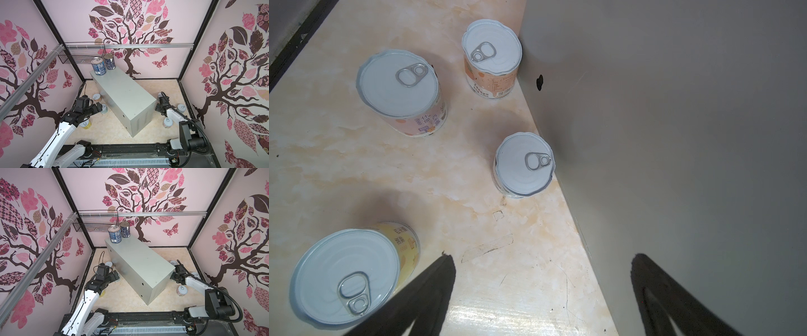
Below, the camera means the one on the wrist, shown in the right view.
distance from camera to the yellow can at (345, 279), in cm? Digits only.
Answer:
16.0
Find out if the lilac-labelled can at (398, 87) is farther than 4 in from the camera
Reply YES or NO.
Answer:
YES.
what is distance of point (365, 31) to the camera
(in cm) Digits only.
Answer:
25.5
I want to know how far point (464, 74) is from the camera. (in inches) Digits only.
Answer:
11.3
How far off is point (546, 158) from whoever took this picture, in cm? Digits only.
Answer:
23.6
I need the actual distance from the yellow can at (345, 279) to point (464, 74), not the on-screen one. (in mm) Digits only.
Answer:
256
